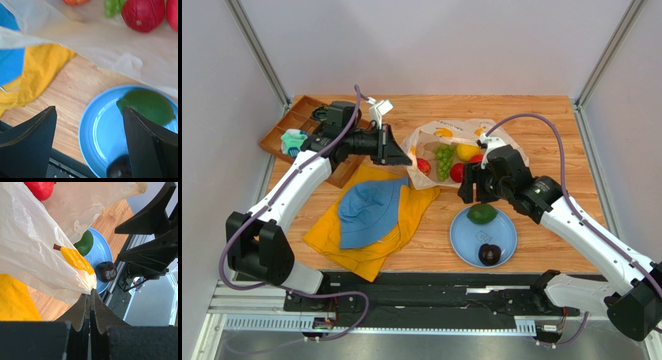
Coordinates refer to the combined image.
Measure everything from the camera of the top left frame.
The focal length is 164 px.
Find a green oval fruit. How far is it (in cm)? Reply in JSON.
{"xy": [146, 106], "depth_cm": 24.3}
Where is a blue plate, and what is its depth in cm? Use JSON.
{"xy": [100, 129], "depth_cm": 33.1}
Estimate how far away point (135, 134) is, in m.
0.106
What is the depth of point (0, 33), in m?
0.174
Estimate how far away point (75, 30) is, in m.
0.273
